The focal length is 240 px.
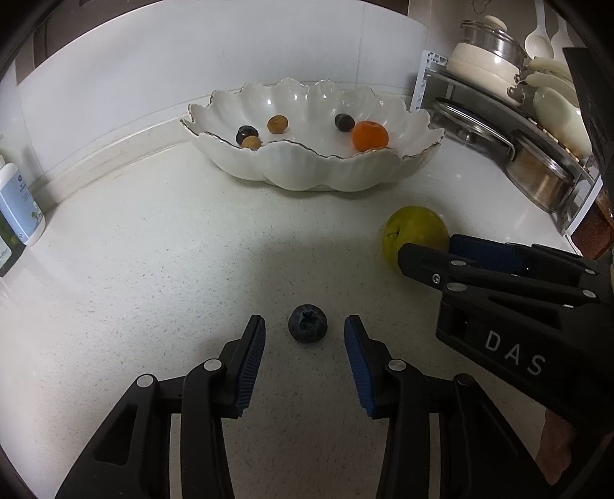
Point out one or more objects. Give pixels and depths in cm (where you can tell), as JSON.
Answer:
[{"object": "metal rack", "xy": [499, 127]}, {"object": "blueberry", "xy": [308, 323], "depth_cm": 12.6}]

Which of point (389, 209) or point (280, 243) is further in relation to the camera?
point (389, 209)

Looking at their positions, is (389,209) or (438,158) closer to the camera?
(389,209)

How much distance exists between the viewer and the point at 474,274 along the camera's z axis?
0.072m

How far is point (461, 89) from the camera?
382 millimetres

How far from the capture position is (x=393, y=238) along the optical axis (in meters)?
0.146

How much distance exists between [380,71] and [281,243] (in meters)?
0.443

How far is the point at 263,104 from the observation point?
0.292 meters

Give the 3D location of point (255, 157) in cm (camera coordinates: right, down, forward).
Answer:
(-3.4, -7.1, 15.0)

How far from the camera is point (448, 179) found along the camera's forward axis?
0.257 meters

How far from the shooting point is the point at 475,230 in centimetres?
20.0

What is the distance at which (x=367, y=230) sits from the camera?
190 millimetres

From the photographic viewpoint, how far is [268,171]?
0.535 feet

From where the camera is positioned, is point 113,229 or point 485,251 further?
point 113,229

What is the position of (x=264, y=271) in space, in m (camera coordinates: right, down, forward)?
(-0.028, 0.007, 0.161)

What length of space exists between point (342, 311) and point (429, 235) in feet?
0.240

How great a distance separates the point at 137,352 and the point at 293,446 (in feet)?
0.369

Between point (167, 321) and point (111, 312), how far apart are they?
5.7 cm
